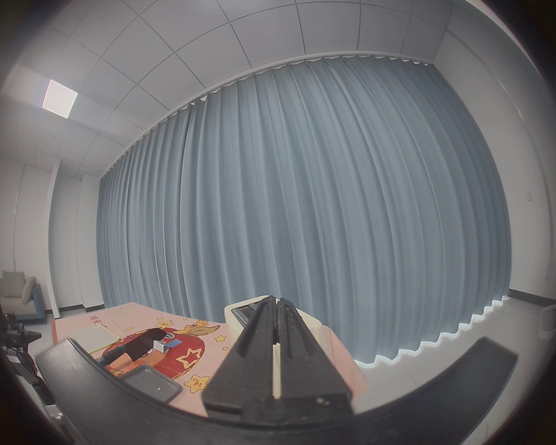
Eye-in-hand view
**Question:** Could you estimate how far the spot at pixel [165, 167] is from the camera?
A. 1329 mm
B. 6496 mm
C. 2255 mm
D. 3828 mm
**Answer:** A

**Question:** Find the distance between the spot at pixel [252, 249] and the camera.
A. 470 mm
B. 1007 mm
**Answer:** B

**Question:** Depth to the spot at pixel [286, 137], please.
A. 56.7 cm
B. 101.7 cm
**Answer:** B

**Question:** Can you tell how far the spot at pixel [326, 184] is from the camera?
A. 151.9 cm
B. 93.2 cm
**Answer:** B

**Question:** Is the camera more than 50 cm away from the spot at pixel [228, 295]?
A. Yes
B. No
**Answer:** A

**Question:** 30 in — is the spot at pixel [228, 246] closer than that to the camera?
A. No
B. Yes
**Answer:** A

